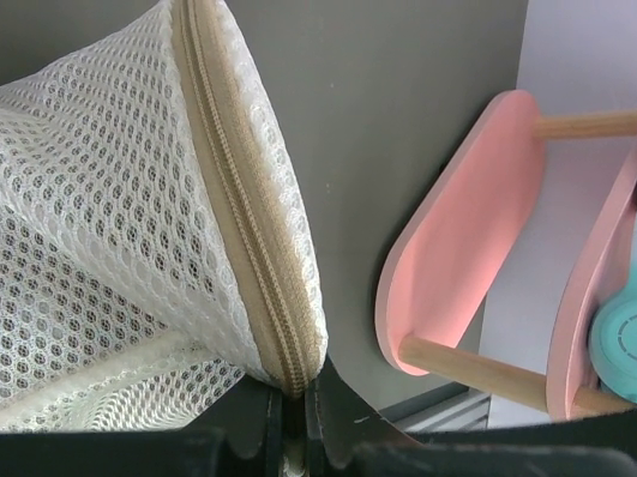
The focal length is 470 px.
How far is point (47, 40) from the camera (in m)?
0.25
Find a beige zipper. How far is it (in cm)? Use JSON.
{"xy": [250, 215], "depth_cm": 9.8}
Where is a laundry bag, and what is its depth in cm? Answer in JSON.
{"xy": [106, 312], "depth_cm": 16.0}
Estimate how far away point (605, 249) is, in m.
0.35
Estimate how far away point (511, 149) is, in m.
0.57
